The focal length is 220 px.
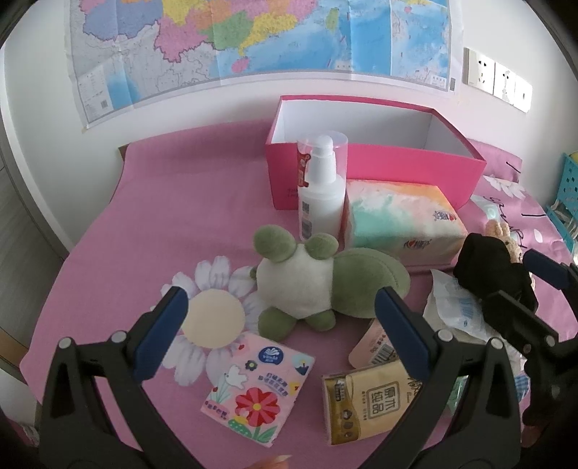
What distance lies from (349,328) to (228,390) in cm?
10.7

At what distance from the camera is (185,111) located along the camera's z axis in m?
0.40

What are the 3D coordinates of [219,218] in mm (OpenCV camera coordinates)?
(-78, -11, 279)

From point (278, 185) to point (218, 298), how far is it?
14.0 centimetres

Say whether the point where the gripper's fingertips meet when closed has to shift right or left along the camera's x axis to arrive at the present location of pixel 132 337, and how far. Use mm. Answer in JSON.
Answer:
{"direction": "left", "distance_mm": 54}

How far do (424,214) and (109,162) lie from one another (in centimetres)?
74.2

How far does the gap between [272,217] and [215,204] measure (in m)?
0.09

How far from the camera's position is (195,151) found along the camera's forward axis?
414mm

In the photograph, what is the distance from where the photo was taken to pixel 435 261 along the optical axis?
0.19 metres

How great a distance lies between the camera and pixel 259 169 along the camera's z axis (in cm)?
36.4

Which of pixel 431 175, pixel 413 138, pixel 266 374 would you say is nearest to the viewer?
pixel 266 374

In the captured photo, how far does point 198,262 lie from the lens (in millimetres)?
229

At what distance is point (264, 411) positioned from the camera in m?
0.10

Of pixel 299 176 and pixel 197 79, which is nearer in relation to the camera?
pixel 299 176

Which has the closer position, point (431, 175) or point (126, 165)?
point (431, 175)

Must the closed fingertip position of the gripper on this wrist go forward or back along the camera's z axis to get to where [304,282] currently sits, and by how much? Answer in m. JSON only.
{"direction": "forward", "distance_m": 0.023}

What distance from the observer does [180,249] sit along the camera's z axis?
24.6 centimetres

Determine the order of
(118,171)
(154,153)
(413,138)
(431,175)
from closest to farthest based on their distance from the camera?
(431,175)
(413,138)
(154,153)
(118,171)

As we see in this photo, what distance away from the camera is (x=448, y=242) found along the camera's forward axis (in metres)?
0.17

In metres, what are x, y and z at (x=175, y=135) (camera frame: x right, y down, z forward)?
(-0.228, -0.199, 0.416)

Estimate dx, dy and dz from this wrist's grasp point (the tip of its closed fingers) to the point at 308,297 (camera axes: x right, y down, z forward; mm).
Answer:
(21, 16, 23)

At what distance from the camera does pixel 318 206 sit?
195 millimetres

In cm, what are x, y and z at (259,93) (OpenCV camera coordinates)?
(-3.9, -25.1, 36.4)

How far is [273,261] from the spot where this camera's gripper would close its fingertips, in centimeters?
3.2

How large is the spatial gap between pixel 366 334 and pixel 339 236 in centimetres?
11.5

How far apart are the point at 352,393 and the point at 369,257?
0.10 meters

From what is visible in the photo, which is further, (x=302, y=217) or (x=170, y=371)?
(x=302, y=217)
